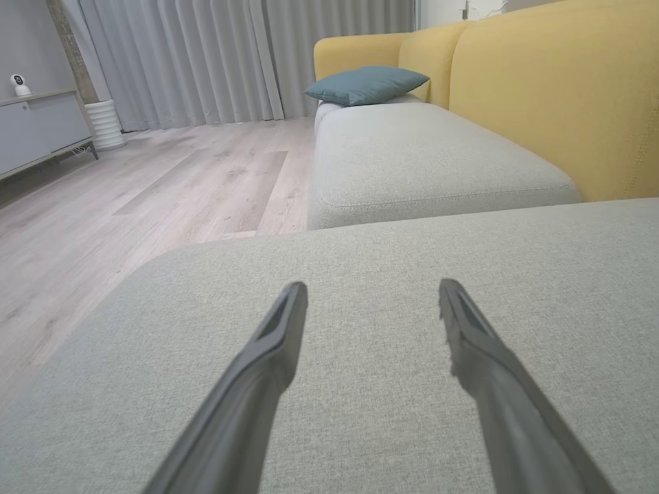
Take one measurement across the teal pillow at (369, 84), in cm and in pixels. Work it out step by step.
True size ≈ 65.4 cm
Endpoints: (305, 91), (428, 79)
Apparent size = sqrt((428 - 305)^2 + (91 - 79)^2) = 124 px
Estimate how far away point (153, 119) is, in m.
3.39
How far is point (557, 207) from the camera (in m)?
0.50
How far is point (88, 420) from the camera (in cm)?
23.5
